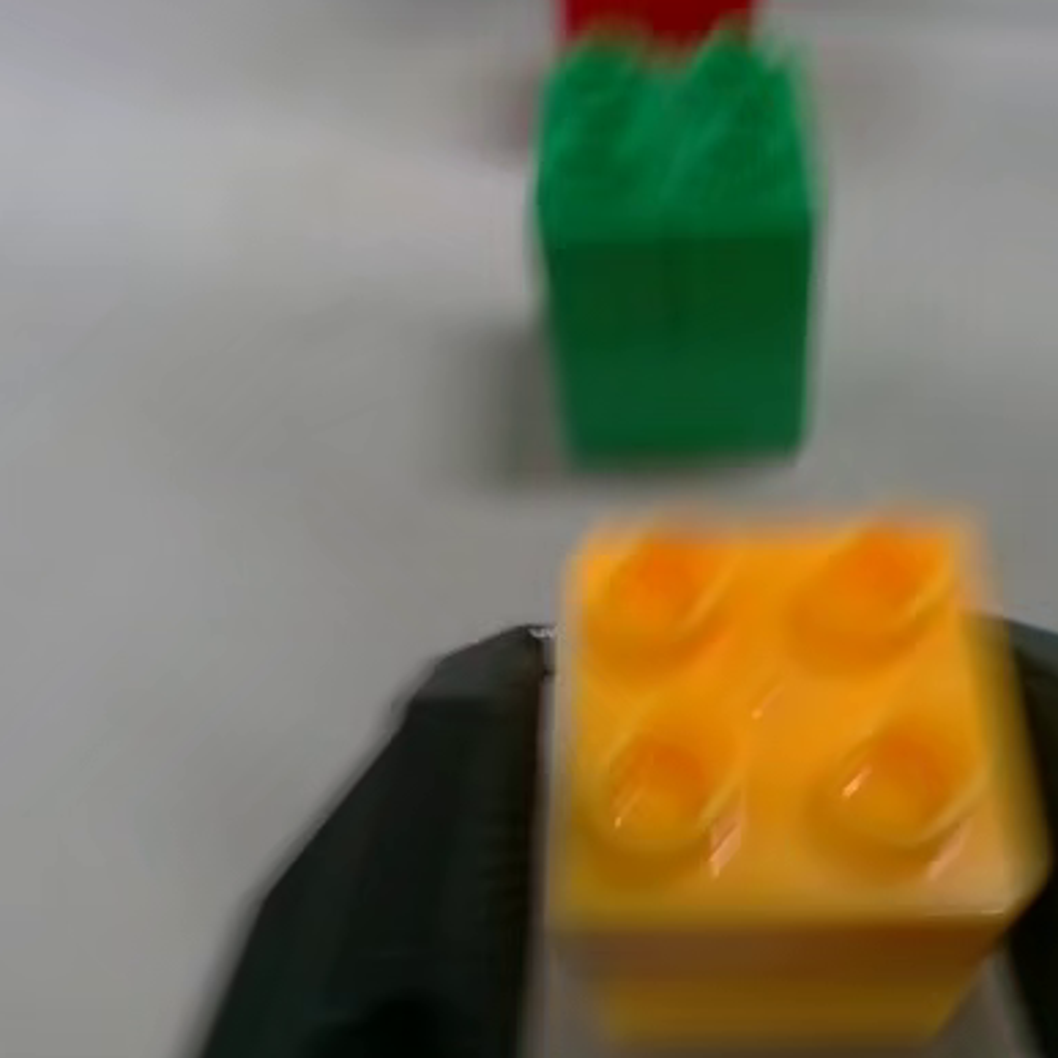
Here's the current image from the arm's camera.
The maximum extent of the green cube seen at (673, 203) is roughly 5 cm.
Measured point to point, the yellow cube seen at (802, 843) and the green cube seen at (673, 203) are 7 cm apart.
The physical width of the green cube seen at (673, 203) comes out to 3 cm.
The distance between the lens and the yellow cube seen at (802, 843) is 8 cm.
